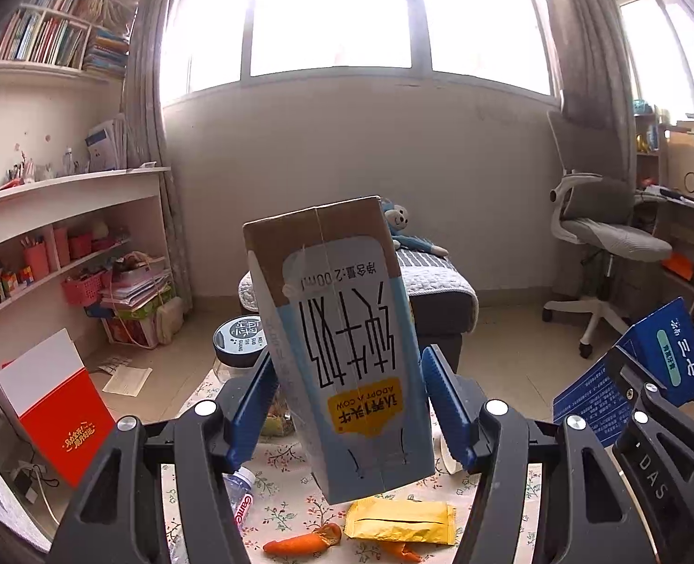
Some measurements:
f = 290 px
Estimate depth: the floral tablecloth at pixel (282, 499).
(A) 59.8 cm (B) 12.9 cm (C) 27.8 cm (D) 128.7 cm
(C) 27.8 cm
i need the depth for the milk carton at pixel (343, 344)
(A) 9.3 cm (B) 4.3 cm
(A) 9.3 cm
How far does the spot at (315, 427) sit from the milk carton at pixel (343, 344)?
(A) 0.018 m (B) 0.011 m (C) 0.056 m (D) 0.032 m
(D) 0.032 m
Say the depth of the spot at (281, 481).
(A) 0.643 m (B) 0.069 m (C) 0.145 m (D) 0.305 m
(D) 0.305 m
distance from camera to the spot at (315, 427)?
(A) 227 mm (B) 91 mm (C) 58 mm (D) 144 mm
(B) 91 mm
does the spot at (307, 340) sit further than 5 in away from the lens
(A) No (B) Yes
(A) No
